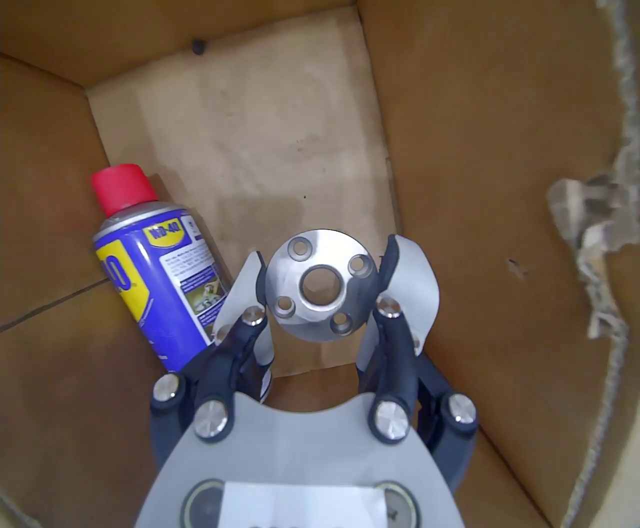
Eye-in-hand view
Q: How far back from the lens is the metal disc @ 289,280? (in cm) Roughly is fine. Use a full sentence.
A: From the viewpoint of this photo, the metal disc @ 289,280 is 11 cm away.
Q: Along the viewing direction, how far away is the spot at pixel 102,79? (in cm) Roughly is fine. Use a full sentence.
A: The spot at pixel 102,79 lies at roughly 16 cm from the camera.
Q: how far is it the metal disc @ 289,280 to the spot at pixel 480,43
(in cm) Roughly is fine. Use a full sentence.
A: As the crow flies, the metal disc @ 289,280 to the spot at pixel 480,43 is 12 cm.
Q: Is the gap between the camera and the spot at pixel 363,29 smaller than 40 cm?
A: Yes.
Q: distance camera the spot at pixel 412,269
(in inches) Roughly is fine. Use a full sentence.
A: The distance from the camera to the spot at pixel 412,269 is 4 in.
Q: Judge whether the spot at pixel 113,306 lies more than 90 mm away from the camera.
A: Yes.
